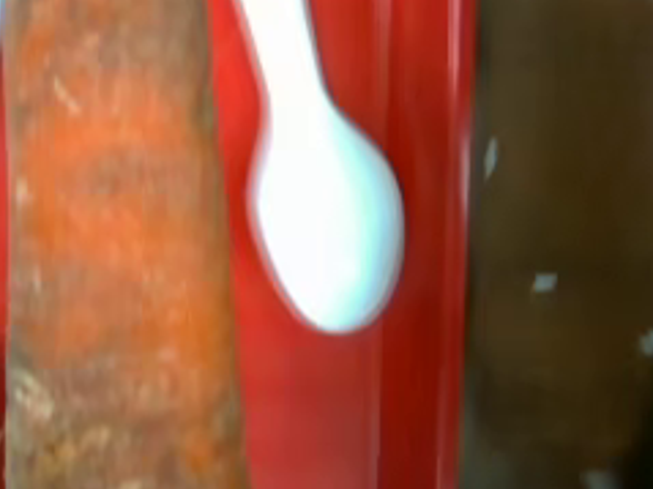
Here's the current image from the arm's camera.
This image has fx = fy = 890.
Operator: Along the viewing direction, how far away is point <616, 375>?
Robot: 239 millimetres.
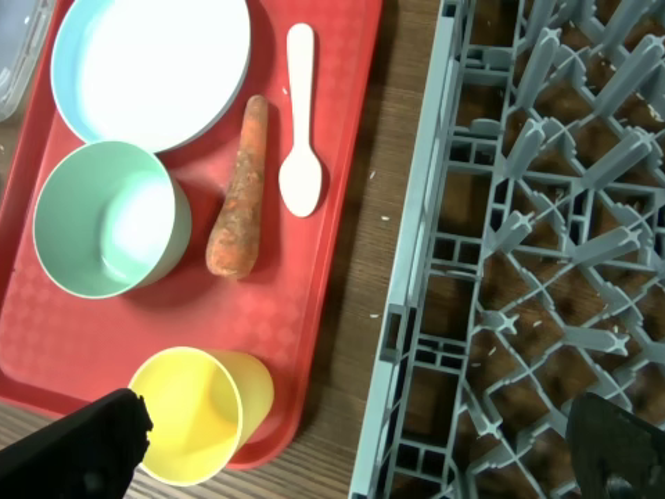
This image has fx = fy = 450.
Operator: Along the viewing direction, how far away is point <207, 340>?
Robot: 353 millimetres.
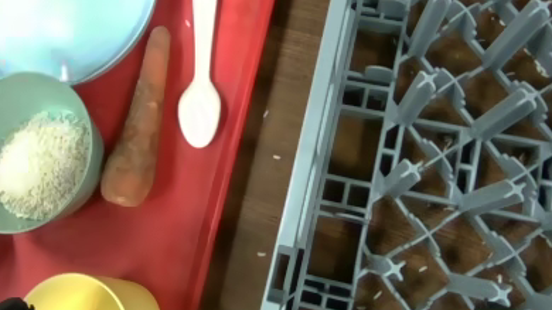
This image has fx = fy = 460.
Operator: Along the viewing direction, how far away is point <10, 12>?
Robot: 393 millimetres.
